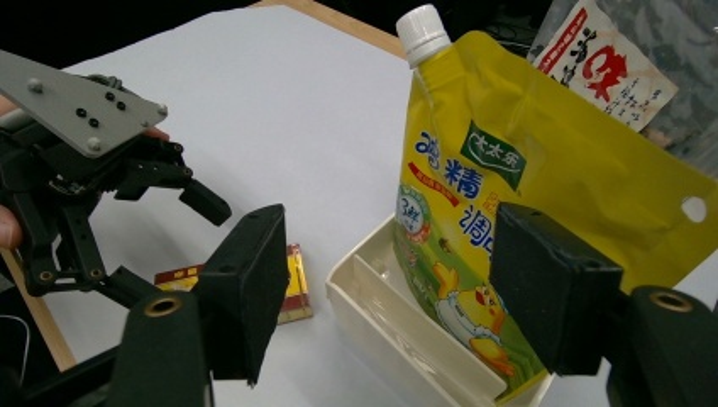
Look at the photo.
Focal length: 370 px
Question: What is the distance between the camera and the yellow pouch seen at 471,112 (m)? Tell me briefly.
Answer: 0.159 m from the camera.

Question: What's the camera's distance to the spot at 200,209 (m)? Answer in a sentence.
Answer: It's about 0.301 m away.

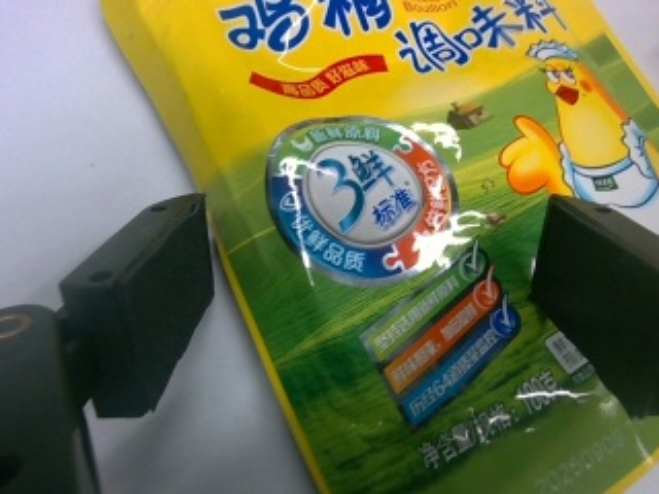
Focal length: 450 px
Question: What is the distance between the camera and the pouch seen at 394,206 (m)? Tell me briefly.
Answer: 0.095 m from the camera.

Question: What's the camera's distance to the spot at 620,237 (m)? Answer in a sentence.
Answer: It's about 0.068 m away.

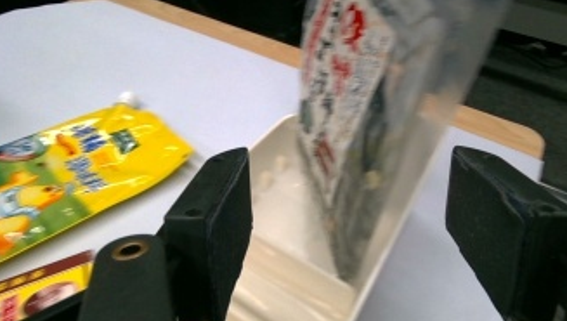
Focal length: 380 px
Question: What is the distance between the camera and the bag seen at 366,113 (m)? Tell me briefly.
Answer: 0.184 m from the camera.

Question: What's the camera's distance to the spot at 169,19 (m)? Answer in a sentence.
Answer: It's about 0.640 m away.

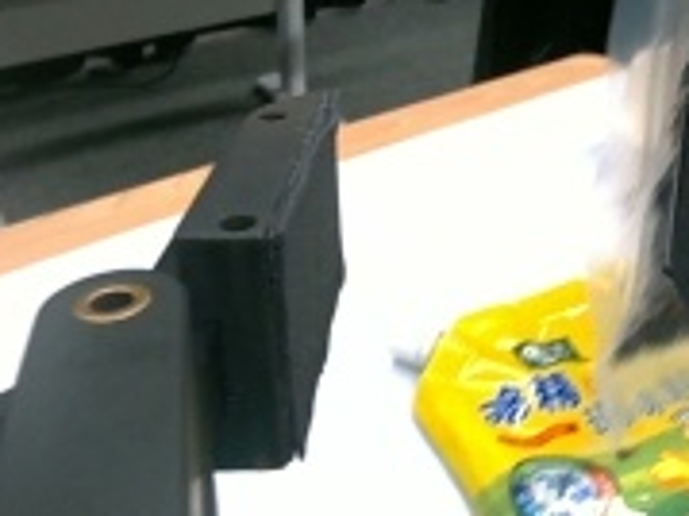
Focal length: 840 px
Question: What is the distance between the camera and the spot at 252,232 (m)? Tell me briefly.
Answer: 0.079 m from the camera.

Question: What's the camera's distance to the spot at 629,9 (m)? Answer in a sentence.
Answer: It's about 0.189 m away.

